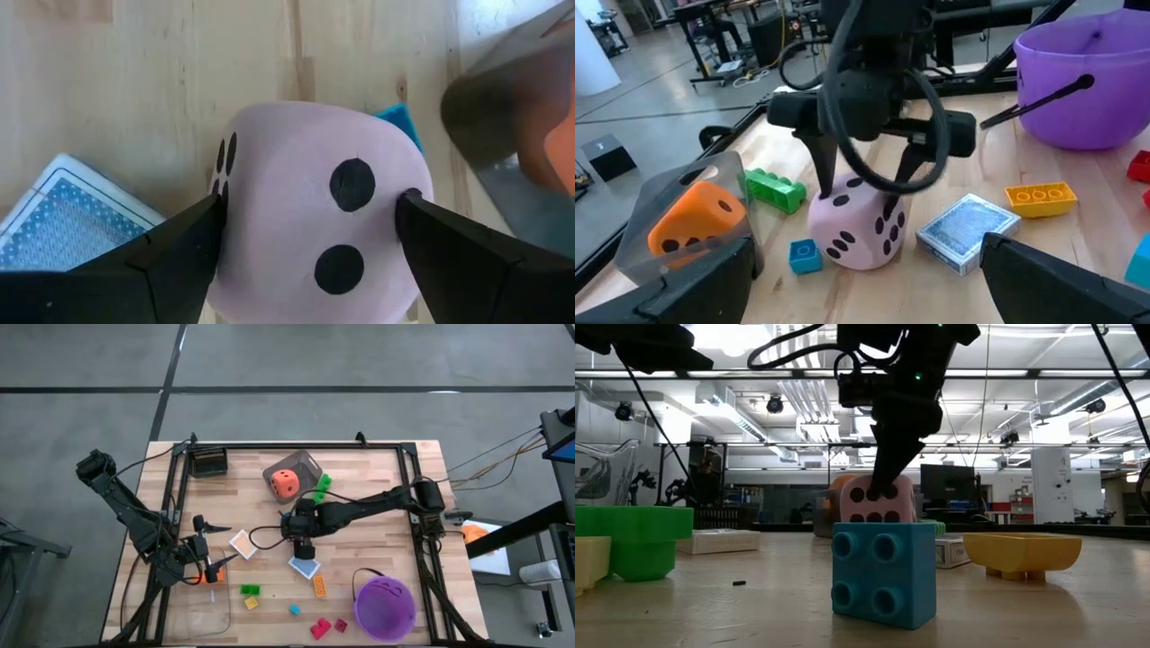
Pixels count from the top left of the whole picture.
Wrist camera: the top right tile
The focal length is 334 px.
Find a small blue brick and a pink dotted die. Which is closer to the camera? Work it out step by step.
Small blue brick: pixel (805, 257), depth ≈ 36.6 cm
Pink dotted die: pixel (858, 232), depth ≈ 31.2 cm
Comparison: 31.2 < 36.6
Closer to the camera: pink dotted die
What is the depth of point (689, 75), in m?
5.07
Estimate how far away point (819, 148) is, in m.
0.32
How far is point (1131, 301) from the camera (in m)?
0.06
